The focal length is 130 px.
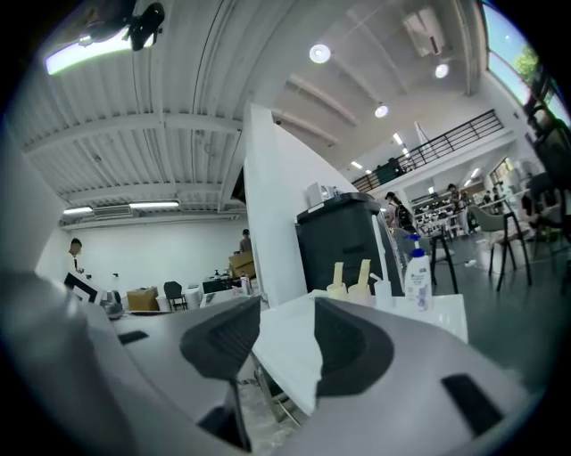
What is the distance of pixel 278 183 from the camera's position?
1.00 meters

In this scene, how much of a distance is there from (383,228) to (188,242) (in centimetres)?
423.7

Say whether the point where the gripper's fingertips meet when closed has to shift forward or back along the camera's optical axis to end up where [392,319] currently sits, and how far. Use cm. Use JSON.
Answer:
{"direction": "back", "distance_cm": 5.2}

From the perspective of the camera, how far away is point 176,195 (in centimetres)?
246.4

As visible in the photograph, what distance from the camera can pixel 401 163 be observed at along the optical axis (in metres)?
3.91

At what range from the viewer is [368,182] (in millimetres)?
5022

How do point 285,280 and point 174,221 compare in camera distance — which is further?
point 174,221

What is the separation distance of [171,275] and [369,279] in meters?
4.31

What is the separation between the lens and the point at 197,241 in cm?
341.2

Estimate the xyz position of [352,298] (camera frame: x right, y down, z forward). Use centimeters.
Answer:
(24.8, 26.1, 44.7)

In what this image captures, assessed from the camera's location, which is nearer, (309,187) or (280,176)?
(280,176)

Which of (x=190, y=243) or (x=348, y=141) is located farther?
(x=348, y=141)

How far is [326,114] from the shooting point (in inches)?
159.76

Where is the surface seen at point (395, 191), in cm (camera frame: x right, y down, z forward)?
(400.9, -143.9, 409.1)

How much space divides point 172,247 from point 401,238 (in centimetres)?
469.9

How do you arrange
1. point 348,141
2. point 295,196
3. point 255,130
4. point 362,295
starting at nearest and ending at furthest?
point 362,295 < point 255,130 < point 295,196 < point 348,141

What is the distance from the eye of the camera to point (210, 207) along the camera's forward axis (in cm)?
363.4

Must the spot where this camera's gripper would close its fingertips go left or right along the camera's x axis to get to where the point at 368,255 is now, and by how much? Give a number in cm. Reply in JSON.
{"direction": "right", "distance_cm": 44.6}

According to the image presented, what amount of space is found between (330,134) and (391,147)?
2601mm

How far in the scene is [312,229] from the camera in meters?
0.94

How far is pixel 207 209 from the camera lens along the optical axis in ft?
12.00

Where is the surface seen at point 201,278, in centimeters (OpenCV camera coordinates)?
(-235.6, 133.3, 321.5)

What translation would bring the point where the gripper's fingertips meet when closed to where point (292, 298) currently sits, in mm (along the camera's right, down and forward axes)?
(40, 402, 723)

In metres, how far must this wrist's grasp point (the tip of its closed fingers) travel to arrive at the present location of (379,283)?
0.45

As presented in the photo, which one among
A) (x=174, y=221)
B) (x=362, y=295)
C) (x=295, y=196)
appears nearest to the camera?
(x=362, y=295)

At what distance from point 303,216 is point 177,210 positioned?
13.419ft

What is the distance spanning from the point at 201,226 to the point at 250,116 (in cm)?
342.6
